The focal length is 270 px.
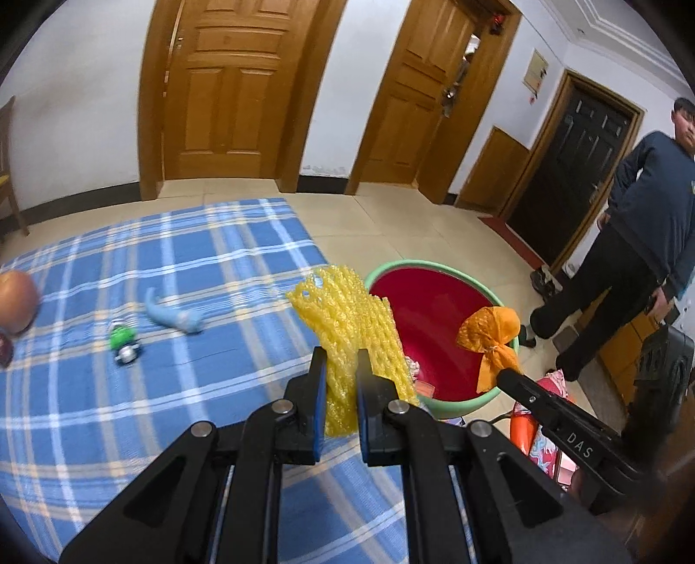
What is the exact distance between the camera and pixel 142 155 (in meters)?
1.01

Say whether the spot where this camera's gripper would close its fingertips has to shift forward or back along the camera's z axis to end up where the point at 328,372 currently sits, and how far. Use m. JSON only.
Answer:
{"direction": "back", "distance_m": 0.021}

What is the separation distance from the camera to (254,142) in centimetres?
146.2

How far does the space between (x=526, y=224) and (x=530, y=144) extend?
2.916 feet

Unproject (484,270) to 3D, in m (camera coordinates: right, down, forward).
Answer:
(0.936, -0.115, 1.618)

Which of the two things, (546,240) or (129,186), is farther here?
(546,240)

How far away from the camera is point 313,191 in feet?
5.48

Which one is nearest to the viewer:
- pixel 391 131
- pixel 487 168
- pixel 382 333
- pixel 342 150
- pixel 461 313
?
pixel 382 333

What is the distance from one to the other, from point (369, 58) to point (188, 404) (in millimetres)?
1682

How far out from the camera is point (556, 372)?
0.40 metres

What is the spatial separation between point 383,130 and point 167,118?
4.971ft

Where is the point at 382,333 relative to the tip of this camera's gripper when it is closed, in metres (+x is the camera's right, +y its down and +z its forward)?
(0.021, -0.010, 0.011)

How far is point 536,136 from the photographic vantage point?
1901mm

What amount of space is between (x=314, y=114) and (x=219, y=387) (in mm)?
1515

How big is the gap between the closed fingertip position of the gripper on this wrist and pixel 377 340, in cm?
1.9

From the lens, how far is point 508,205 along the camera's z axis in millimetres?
2434

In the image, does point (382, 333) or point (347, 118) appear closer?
point (382, 333)

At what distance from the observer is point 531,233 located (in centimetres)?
229.5

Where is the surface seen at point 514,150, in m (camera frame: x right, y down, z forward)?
(1.645, -1.326, 1.947)

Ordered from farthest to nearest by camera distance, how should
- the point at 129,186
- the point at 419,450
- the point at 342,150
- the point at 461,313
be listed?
1. the point at 342,150
2. the point at 129,186
3. the point at 461,313
4. the point at 419,450

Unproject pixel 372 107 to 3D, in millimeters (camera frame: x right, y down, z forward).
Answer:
(173, -1097, 1356)

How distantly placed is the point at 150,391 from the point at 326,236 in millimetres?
1262

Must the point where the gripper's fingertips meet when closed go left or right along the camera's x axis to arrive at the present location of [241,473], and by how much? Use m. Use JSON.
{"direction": "left", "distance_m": 0.023}

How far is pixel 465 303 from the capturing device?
1.390 feet

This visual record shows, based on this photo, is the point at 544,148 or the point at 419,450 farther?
the point at 544,148

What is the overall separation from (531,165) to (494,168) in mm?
505

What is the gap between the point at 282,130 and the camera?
1471mm
